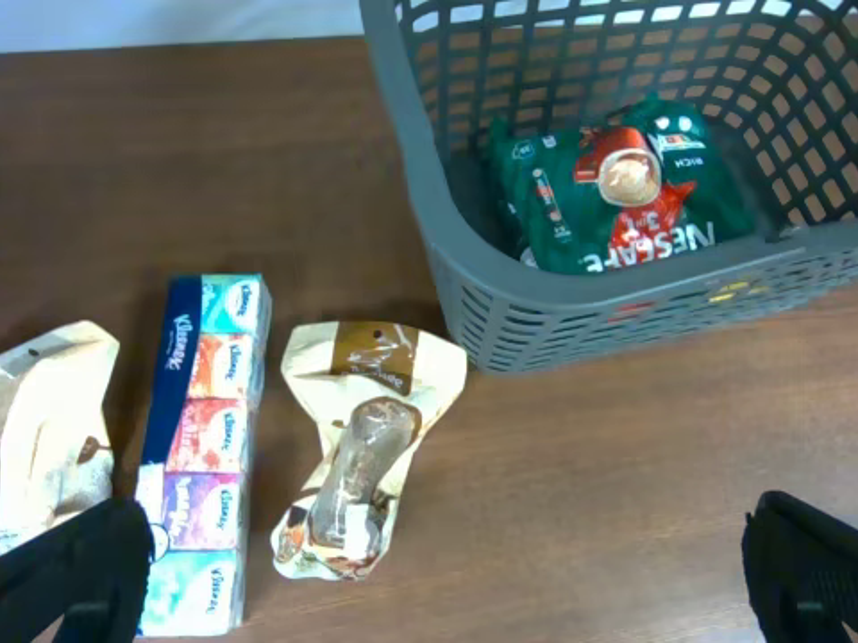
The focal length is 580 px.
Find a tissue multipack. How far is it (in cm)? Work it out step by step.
Location: (192, 484)
Edges: (143, 449), (248, 460)
Size in pixels = sqrt((248 - 143)**2 + (460 - 449)**2) = 106 px
True size ~ 7.4 cm
Depth = focal length * true size / size in pixels = 580 * 7.4 / 106 = 40.5 cm
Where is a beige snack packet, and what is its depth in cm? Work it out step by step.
Location: (370, 372)
Edges: (362, 578), (376, 323)
Size in pixels = sqrt((376 - 362)**2 + (578 - 323)**2) = 255 px
True size ~ 19.4 cm
Depth = focal length * true size / size in pixels = 580 * 19.4 / 255 = 44.1 cm
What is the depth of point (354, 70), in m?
0.648
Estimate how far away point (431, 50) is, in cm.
45.0
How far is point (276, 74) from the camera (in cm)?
63.5
